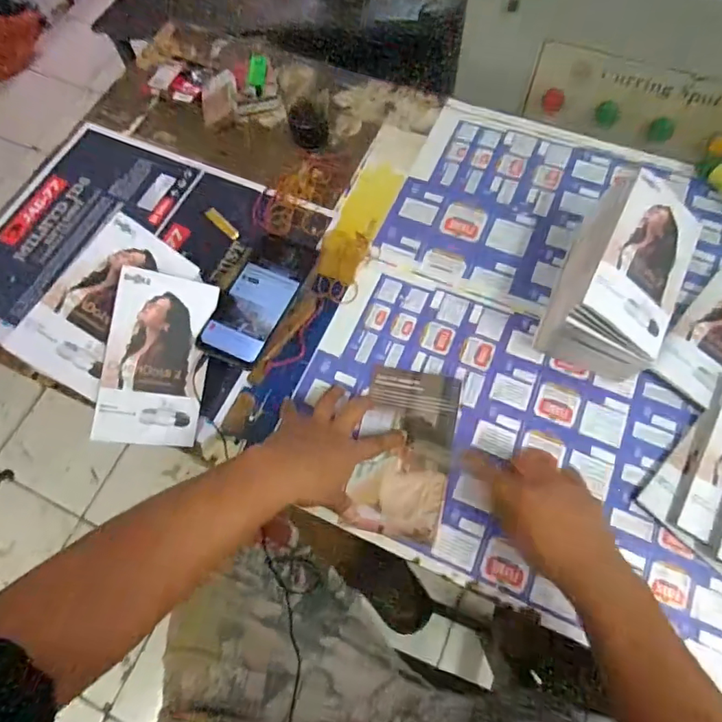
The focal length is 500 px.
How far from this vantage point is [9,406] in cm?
135.4

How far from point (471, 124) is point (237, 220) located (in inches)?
14.10

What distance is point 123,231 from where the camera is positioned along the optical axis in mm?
531

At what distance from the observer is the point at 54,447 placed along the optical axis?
1.326 meters

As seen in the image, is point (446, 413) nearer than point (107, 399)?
No

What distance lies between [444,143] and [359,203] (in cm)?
15.4

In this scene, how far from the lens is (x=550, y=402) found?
21.81 inches

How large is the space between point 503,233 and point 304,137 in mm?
304

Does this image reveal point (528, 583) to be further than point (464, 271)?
No

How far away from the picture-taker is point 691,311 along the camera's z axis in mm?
578

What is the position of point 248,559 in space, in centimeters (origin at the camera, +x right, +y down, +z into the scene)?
(-11.9, 20.8, 53.0)

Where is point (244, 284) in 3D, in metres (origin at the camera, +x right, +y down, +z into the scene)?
(-0.131, -0.086, 0.562)

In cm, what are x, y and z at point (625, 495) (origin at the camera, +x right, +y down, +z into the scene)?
(26.9, 13.7, 51.7)

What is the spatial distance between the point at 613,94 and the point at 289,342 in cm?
56.0

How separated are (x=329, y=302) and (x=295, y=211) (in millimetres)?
142

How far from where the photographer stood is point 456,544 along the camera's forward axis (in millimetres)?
506

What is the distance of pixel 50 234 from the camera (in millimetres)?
660

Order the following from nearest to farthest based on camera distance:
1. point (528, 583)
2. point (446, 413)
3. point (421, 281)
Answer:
point (528, 583) → point (446, 413) → point (421, 281)

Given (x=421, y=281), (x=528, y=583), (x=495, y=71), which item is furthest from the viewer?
(x=495, y=71)

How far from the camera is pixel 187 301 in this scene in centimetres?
53.7

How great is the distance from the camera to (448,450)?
0.536 metres

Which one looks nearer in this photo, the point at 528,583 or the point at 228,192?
the point at 528,583

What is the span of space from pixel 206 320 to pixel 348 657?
36.7cm
